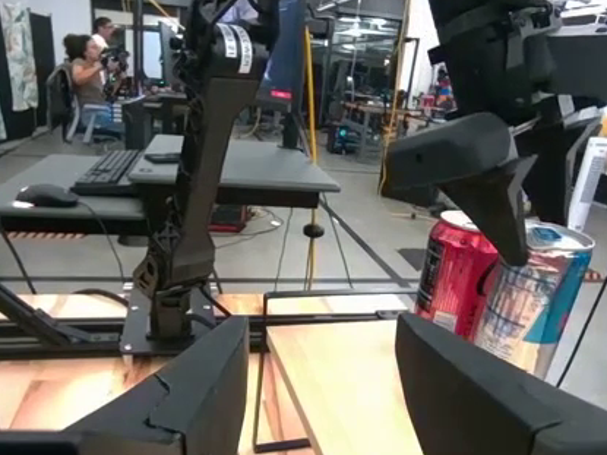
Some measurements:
> From the camera's view, which side of the gripper, left or right, is the same side the slim blue-and-silver can seen at 531,302 is on?
right
> Would you disagree or agree that, from the camera's view, the red can seen at 457,274 is not on the gripper's right?
disagree
